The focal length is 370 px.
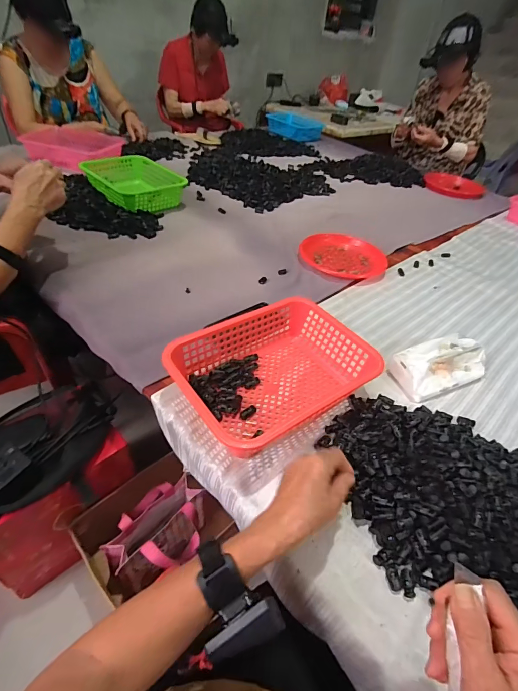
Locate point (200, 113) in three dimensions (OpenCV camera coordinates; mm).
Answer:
(-290, -1142, 1797)

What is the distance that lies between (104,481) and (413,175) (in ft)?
5.082

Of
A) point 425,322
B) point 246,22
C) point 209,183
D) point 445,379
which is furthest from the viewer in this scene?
point 246,22

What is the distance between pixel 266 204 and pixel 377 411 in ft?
2.582

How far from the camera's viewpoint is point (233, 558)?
1.124ft

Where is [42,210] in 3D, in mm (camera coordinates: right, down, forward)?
(-407, -253, 687)

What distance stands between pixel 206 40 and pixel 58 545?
1.982 metres

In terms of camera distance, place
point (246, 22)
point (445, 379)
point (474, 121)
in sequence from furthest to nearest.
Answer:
point (246, 22) > point (474, 121) > point (445, 379)

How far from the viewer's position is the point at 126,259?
0.835 meters

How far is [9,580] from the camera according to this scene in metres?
0.694

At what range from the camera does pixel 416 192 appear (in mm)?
1401

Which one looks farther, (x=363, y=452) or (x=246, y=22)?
(x=246, y=22)

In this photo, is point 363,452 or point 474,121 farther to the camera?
point 474,121

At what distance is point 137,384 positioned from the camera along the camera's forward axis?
0.600 meters

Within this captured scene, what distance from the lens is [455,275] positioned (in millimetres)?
943

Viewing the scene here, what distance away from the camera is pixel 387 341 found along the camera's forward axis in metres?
0.735

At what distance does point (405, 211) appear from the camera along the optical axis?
4.073 feet

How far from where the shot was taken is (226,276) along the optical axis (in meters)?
0.829

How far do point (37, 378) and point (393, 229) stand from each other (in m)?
1.052

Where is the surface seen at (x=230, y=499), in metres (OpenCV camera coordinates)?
(-0.037, 0.203, 0.480)

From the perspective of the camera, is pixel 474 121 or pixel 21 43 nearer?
pixel 21 43

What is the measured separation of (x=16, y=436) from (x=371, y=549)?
656 mm

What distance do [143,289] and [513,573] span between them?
0.741 meters
